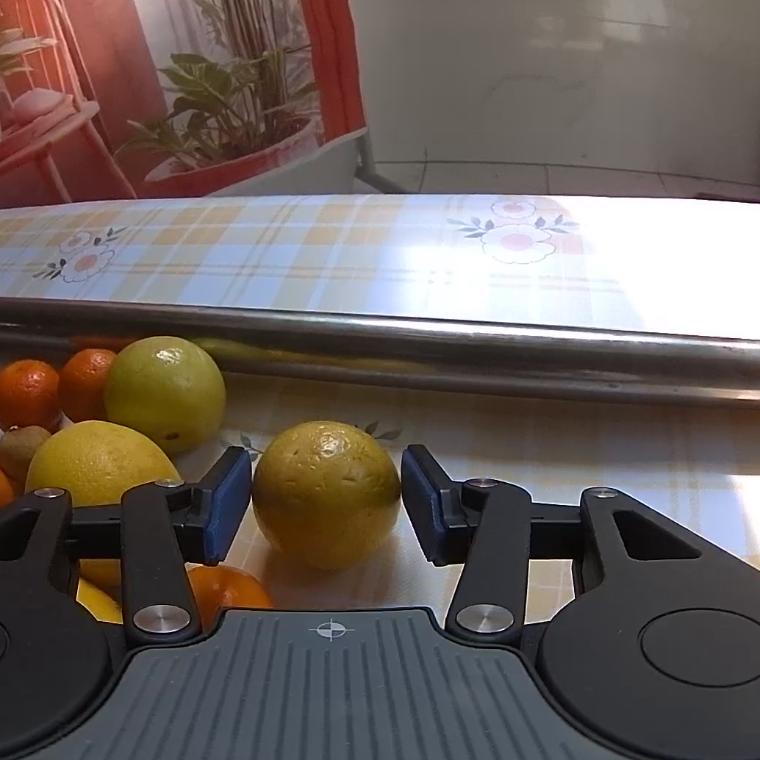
The rough yellow citrus seen at column 326, row 495 is staying where it is; to get the long metal rod seen at column 424, row 345 there, must it go farther from the camera or closer to it? Answer in JSON.
Answer:
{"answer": "closer"}
Suppose the fingers open to 2 centimetres. Is the rough yellow citrus seen at column 326, row 495 too wide to slip between them? Answer in JSON.
Answer:
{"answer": true}
The long metal rod seen at column 424, row 345 stays where it is. Does the rough yellow citrus seen at column 326, row 495 need to move up or down in the image to get there? Answer in JSON.
Answer:
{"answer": "up"}
